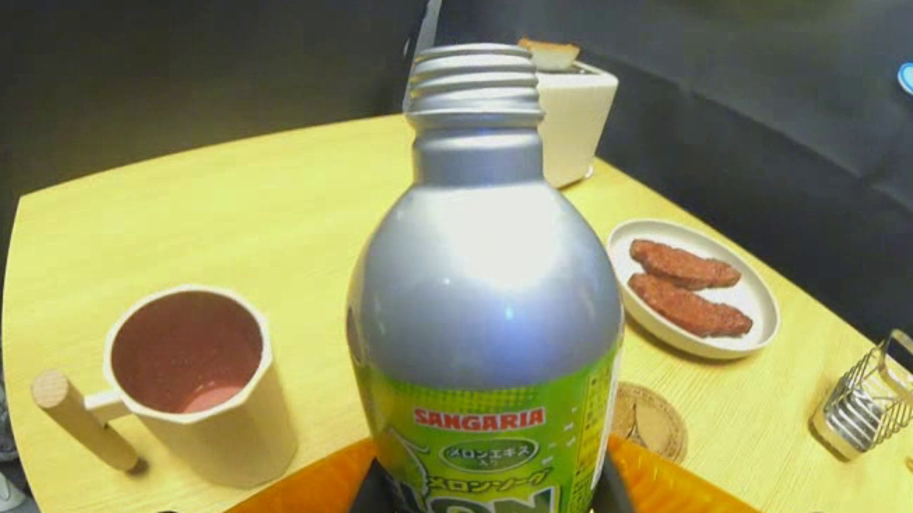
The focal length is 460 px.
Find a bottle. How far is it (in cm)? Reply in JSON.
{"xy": [485, 316], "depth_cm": 7.9}
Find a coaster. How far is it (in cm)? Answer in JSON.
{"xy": [646, 421], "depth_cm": 25.7}
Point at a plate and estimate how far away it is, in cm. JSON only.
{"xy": [745, 295], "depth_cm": 41.8}
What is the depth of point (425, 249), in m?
0.084
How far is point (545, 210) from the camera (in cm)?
9.0
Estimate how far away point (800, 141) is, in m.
0.504
